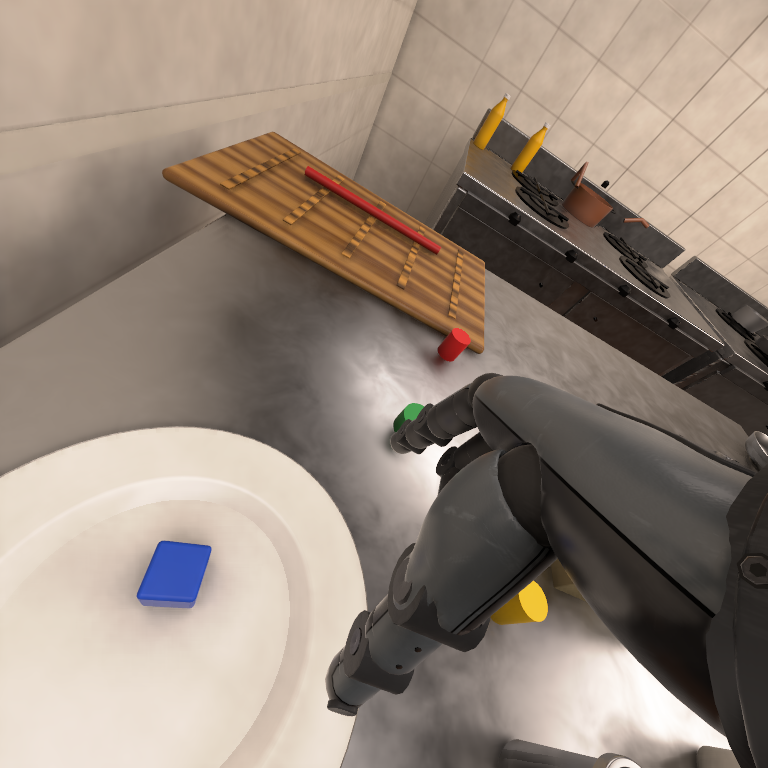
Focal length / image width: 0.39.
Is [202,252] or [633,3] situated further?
[633,3]

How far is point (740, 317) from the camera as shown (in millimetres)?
2143

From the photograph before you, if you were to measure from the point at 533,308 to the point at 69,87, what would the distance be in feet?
3.150

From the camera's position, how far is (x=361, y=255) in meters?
0.605

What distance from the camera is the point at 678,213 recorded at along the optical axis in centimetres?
236.0

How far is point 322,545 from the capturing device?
290 millimetres

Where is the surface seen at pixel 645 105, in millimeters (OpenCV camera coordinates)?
(1612, -1717, 2028)

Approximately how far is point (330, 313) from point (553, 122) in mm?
2619

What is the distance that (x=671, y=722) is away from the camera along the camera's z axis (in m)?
0.354

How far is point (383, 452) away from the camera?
1.297ft

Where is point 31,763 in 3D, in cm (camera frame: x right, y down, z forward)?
(-18.7, 20.2, 17.5)

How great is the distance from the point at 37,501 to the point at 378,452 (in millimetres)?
285

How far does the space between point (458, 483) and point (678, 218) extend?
334.7 cm

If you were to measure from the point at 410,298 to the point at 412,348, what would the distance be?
10.9 centimetres

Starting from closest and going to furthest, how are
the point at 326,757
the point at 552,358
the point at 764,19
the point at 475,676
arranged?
1. the point at 326,757
2. the point at 475,676
3. the point at 552,358
4. the point at 764,19

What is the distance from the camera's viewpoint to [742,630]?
3.9 cm

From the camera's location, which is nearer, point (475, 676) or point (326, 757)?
point (326, 757)

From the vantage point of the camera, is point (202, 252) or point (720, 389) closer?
point (202, 252)

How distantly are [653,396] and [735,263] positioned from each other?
2.711 m

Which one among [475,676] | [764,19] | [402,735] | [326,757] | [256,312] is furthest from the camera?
[764,19]

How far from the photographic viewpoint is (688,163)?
216.7 cm

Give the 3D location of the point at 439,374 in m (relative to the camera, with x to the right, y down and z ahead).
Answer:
(0.089, -0.015, 0.530)

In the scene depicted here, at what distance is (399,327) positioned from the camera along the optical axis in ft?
1.826
